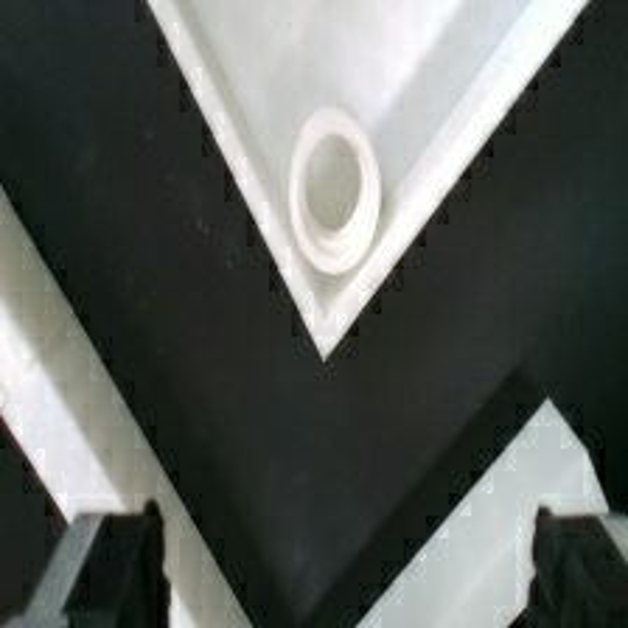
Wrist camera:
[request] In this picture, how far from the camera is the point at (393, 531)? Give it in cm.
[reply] I'd say 21.1 cm.
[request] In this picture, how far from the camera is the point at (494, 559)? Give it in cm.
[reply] I'd say 18.7 cm.
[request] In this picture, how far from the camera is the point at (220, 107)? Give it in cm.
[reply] I'd say 15.2 cm.
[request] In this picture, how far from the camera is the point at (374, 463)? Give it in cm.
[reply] I'd say 20.5 cm.
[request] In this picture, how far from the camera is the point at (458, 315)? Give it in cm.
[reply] I'd say 19.4 cm.
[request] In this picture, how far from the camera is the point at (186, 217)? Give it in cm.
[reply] I'd say 18.2 cm.
